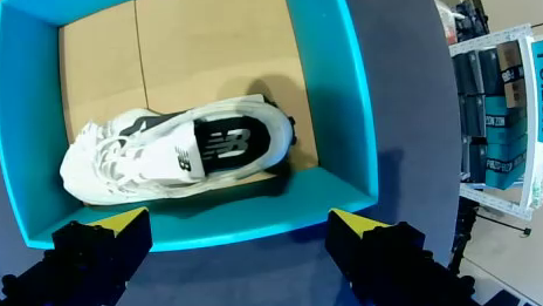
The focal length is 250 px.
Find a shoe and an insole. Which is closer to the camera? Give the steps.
Shoe: at (146, 156), depth ≈ 22.7 cm
Insole: at (229, 142), depth ≈ 27.1 cm
Compare the depths: 22.7 < 27.1
Closer to the camera: shoe
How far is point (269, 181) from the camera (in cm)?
30.7
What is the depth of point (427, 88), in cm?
32.8
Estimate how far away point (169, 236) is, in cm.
19.3
